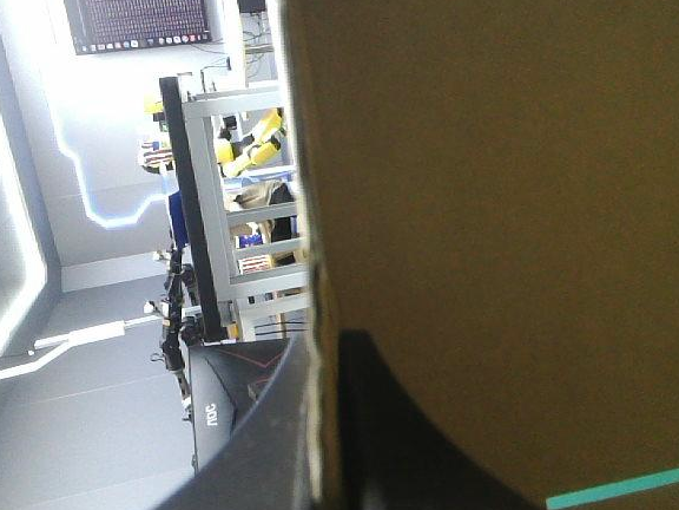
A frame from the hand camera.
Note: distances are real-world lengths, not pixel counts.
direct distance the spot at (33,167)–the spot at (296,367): 594.4 cm.
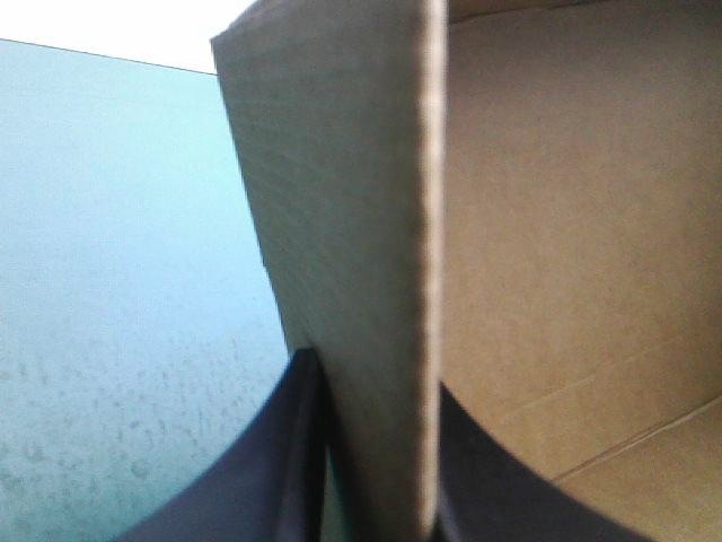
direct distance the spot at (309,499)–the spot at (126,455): 28.1 cm.
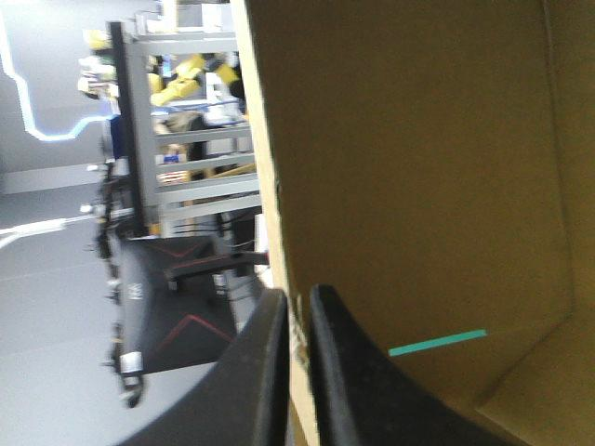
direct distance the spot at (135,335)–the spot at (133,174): 69.6 cm.
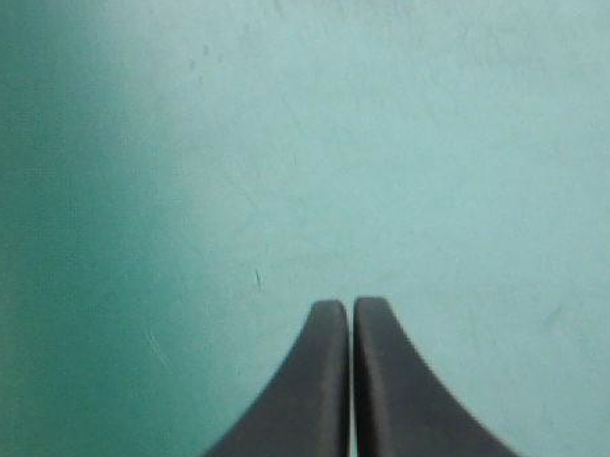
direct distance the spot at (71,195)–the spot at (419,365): 29.0 cm.
